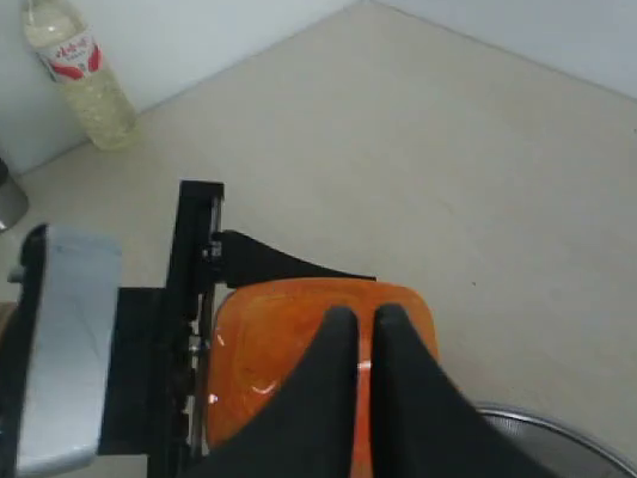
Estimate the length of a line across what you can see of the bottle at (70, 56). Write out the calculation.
Real size ≈ 5.8 cm
Edges: (48, 71), (95, 42)
Apparent size = √((95 − 48)² + (71 − 42)²) = 55 px
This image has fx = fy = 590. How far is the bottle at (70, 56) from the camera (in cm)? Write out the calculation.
Distance = focal length × real size / apparent size = 590 × 5.8 / 55 = 62.2 cm
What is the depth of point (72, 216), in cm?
65.7
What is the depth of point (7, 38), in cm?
64.5
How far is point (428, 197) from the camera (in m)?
0.56
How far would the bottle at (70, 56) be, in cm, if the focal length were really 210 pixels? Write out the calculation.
Distance = focal length × real size / apparent size = 210 × 5.8 / 55 = 22.1 cm
